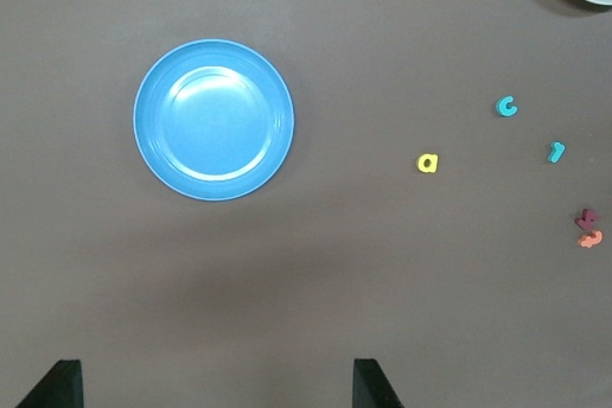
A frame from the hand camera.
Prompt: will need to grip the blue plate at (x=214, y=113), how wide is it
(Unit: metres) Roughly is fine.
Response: Approximately 0.20m.

